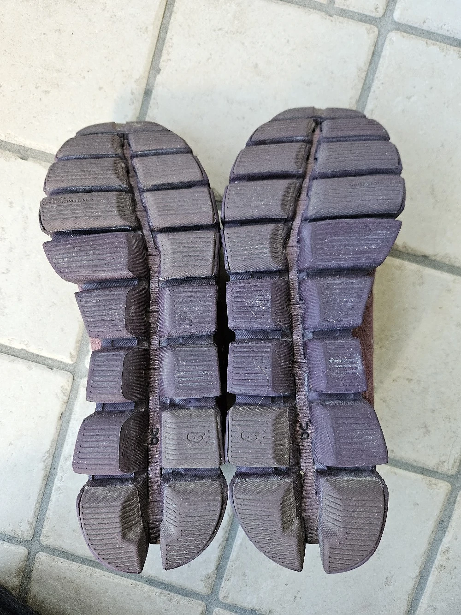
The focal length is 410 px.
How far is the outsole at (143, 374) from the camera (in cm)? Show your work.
Edge pixels: (115, 123), (173, 568)
Physical span ≈ 28.5 cm
Span in the image = sqrt((173 - 115)^2 + (568 - 123)^2) = 449 px
Distance from the camera = focal length * physical span / span in the image = 410 * 28.5 / 449 = 26.0 cm
